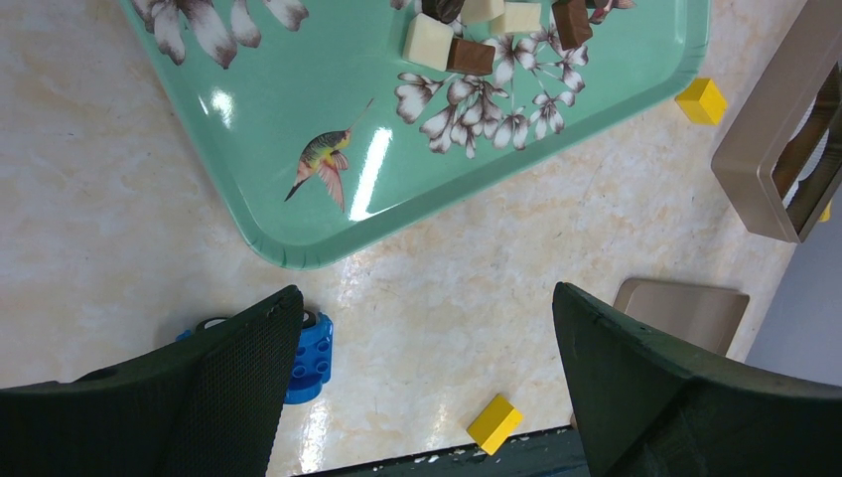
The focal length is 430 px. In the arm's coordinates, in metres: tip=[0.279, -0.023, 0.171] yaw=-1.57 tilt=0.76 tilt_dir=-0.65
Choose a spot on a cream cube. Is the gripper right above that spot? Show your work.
Cream cube: at (425, 49)
Spot straight below the gripper: (309, 209)
Gap right in the image: about 0.072 m
Gap up in the image: about 0.097 m
Image right, in the arm's axes = (cos(yaw), sin(yaw)) = (cos(-1.57), sin(-1.57)) = (0.001, -1.000)
Image up, in the arm's axes = (-sin(yaw), cos(yaw)) = (1.000, 0.001)
Move = gap right * image right + gap up * image up = 0.072 * (0.001, -1.000) + 0.097 * (1.000, 0.001) = (0.097, -0.072) m
Target = tip + move = (0.279, -0.023) + (0.097, -0.072) = (0.376, -0.095) m
Distance to move = sqrt(0.097^2 + (-0.072)^2) = 0.121 m
Lined up (within 0.02 m)? 0.121 >= 0.02, so no
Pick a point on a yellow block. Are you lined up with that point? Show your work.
Yellow block: at (490, 429)
Spot straight below the gripper: (309, 209)
Gap right in the image: about 0.158 m
Gap up in the image: about -0.237 m
Image right, in the arm's axes = (cos(yaw), sin(yaw)) = (cos(-1.57), sin(-1.57)) = (0.001, -1.000)
Image up, in the arm's axes = (-sin(yaw), cos(yaw)) = (1.000, 0.001)
Move = gap right * image right + gap up * image up = 0.158 * (0.001, -1.000) + (-0.237) * (1.000, 0.001) = (-0.237, -0.158) m
Target = tip + move = (0.279, -0.023) + (-0.237, -0.158) = (0.042, -0.181) m
Distance to move = sqrt((-0.237)^2 + (-0.158)^2) = 0.285 m
Lined up (within 0.02 m)? 0.285 >= 0.02, so no
